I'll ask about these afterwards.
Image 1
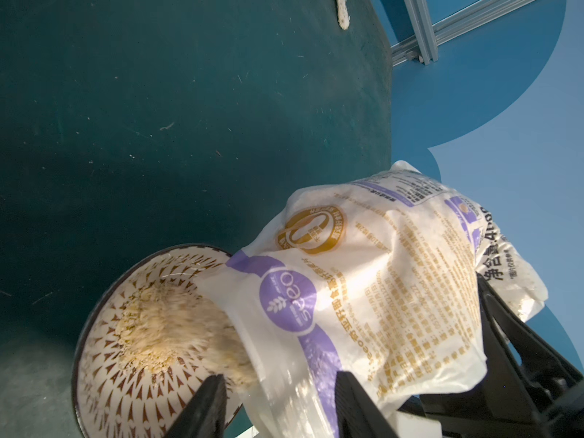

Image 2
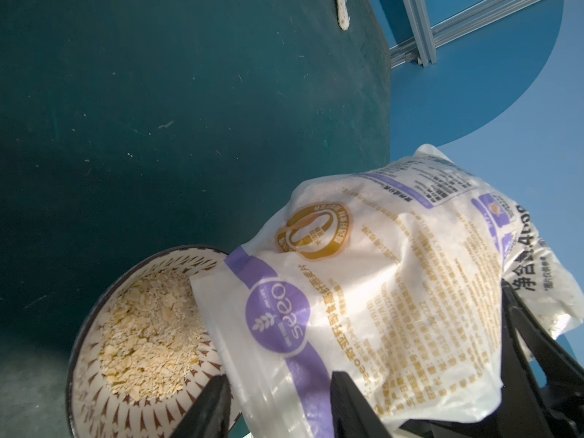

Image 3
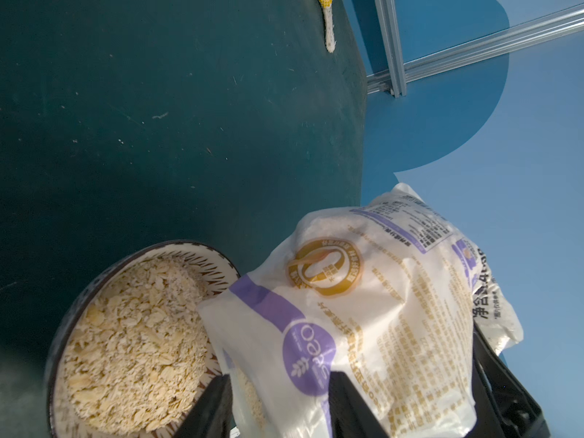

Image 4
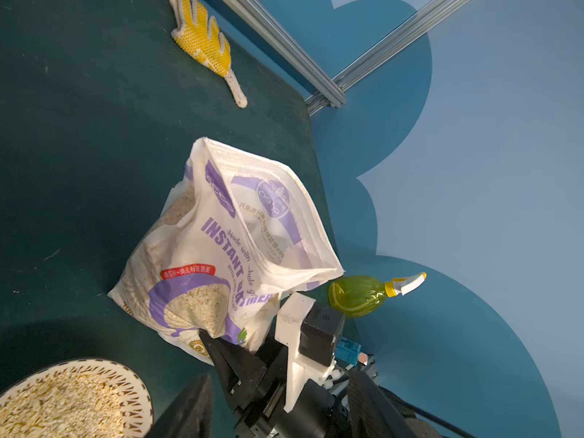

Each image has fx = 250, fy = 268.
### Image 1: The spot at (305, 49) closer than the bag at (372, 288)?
no

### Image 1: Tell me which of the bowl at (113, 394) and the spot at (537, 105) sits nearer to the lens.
the bowl at (113, 394)

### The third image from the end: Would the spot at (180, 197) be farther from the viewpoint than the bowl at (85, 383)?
yes

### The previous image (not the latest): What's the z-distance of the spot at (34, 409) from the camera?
about 11.3cm

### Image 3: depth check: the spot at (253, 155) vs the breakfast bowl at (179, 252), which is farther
the spot at (253, 155)

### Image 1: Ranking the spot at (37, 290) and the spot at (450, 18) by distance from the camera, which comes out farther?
the spot at (450, 18)

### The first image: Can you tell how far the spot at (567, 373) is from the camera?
about 13.8cm

